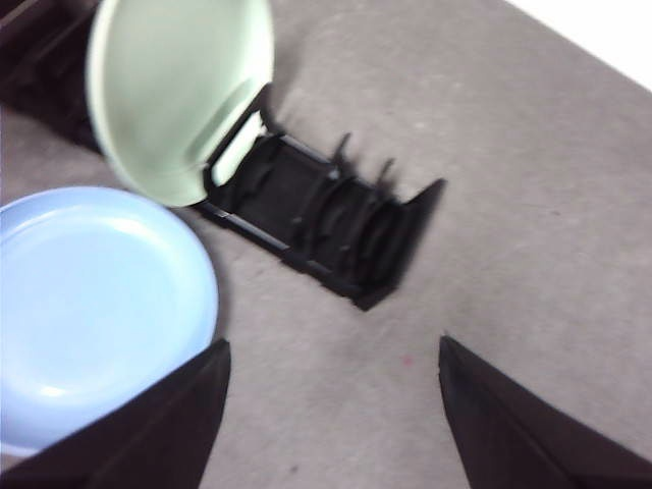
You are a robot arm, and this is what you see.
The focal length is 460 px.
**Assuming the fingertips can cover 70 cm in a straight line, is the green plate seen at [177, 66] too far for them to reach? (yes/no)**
no

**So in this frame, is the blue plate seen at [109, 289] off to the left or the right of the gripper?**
left

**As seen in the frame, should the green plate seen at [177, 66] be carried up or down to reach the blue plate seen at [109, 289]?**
down

